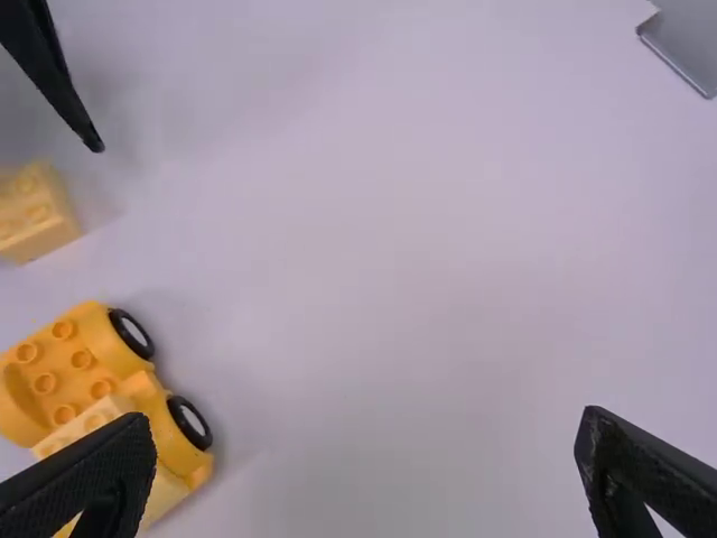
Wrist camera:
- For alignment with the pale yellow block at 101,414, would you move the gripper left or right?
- left
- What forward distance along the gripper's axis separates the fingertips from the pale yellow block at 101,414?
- 5.0 centimeters
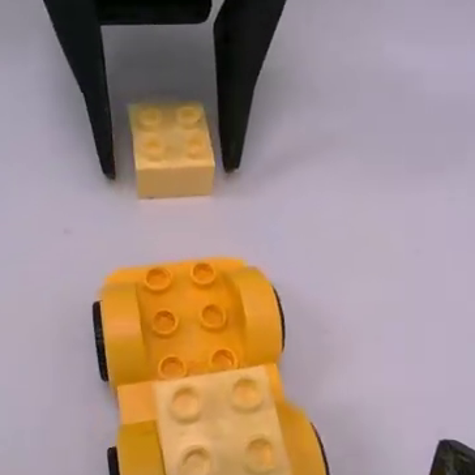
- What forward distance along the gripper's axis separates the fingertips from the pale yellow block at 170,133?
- 14.6 centimeters
